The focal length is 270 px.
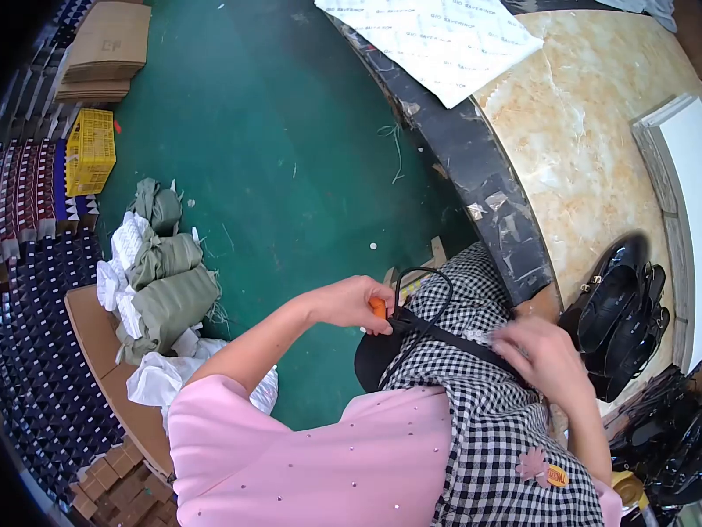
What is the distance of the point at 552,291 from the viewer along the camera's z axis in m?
0.323

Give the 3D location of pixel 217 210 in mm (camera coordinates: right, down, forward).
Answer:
(-705, -275, 1273)

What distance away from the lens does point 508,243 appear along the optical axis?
33.1 cm

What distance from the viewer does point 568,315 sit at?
0.303m

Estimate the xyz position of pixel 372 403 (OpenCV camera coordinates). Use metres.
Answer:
(0.020, 0.148, 0.257)

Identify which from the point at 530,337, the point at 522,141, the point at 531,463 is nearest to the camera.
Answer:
the point at 531,463

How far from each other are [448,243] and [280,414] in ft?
4.243

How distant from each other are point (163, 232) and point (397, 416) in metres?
1.798

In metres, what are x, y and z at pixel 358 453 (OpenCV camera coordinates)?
(0.002, 0.138, 0.162)

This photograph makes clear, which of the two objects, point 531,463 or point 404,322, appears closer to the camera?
point 531,463

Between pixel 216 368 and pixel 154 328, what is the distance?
101.5 cm

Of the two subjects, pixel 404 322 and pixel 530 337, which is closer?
pixel 530 337

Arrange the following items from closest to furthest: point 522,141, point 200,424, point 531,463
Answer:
point 531,463 → point 200,424 → point 522,141

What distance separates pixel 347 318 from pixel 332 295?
1.39 inches

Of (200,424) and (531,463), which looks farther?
(200,424)

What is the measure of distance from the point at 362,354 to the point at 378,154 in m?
0.862

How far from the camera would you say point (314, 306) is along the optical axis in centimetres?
32.7

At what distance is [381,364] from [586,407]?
29.7 cm

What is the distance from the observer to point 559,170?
10.90 inches

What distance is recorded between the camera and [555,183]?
284mm

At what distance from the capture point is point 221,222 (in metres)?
1.285

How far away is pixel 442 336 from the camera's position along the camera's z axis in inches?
13.99

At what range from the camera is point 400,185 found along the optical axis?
1.034m
